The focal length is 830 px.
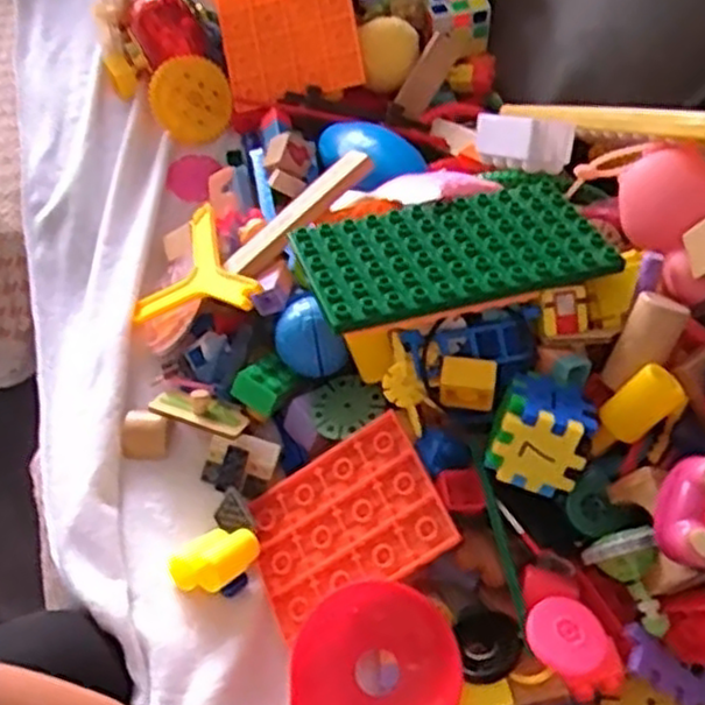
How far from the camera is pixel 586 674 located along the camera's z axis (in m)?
0.46

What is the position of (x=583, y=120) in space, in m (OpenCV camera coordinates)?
(0.161, -0.162, 0.577)

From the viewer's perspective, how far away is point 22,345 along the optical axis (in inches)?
29.31

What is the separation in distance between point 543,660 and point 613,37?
48.6 cm

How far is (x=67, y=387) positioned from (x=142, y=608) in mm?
189

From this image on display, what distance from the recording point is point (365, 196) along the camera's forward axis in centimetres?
60.2

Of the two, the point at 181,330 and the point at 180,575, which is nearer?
the point at 180,575

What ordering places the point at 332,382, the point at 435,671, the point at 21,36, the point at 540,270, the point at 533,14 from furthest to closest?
the point at 21,36 > the point at 533,14 > the point at 332,382 > the point at 540,270 > the point at 435,671

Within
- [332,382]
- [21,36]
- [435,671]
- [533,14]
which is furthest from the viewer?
[21,36]

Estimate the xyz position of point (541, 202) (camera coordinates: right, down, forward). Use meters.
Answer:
(0.126, -0.101, 0.556)

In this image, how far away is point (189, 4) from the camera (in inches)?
30.66

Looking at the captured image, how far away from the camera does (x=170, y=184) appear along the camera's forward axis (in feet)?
2.41

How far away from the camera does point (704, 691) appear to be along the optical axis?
1.536 ft

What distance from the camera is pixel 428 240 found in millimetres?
520

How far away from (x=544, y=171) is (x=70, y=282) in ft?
1.30

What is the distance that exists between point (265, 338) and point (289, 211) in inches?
3.80

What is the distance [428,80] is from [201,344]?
320 mm

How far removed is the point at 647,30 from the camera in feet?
2.16

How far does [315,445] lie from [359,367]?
0.06 meters

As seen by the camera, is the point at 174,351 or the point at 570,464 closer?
the point at 570,464

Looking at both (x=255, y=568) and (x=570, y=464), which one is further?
(x=255, y=568)

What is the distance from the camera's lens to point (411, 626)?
0.46 metres

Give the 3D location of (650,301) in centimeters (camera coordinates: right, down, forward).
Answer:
(17.4, -3.0, 49.1)
